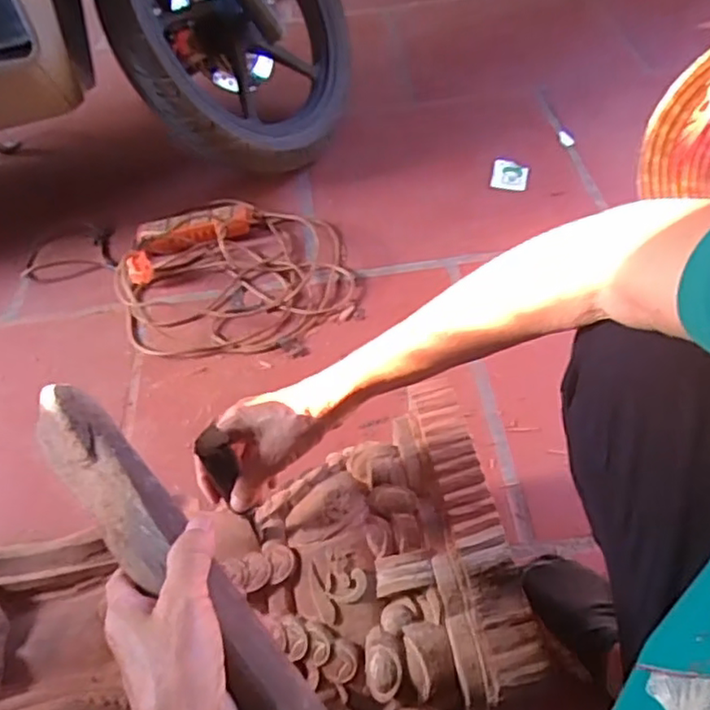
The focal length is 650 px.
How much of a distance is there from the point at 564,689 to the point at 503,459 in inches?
11.02

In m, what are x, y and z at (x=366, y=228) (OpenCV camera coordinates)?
(0.020, -0.223, 1.163)

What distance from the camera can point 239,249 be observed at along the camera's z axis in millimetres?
1121

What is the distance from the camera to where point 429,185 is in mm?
1248

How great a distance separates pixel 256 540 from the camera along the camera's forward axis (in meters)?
0.57

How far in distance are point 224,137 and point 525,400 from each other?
0.66m

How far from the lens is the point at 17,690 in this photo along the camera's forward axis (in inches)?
21.90

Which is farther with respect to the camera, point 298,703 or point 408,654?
point 408,654

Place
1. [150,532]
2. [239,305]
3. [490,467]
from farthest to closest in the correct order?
[239,305], [490,467], [150,532]

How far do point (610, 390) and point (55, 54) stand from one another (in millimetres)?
932

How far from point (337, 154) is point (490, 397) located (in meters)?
0.64

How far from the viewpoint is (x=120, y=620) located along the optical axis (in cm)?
33.1

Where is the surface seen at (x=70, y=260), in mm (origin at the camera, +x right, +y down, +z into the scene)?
(-496, -162, 1135)

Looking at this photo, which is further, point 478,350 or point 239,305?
point 239,305

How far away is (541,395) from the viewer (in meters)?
0.86

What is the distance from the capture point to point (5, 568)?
614mm

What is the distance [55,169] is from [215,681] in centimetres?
119.4

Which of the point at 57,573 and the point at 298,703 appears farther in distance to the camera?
the point at 57,573

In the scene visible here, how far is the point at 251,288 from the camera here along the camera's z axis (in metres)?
1.06

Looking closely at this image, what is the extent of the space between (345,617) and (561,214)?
0.89 m

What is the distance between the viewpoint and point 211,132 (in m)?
1.08

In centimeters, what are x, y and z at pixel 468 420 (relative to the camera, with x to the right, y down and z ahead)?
(15.4, 9.0, 86.9)

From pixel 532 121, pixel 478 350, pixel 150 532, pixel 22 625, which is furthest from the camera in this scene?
pixel 532 121
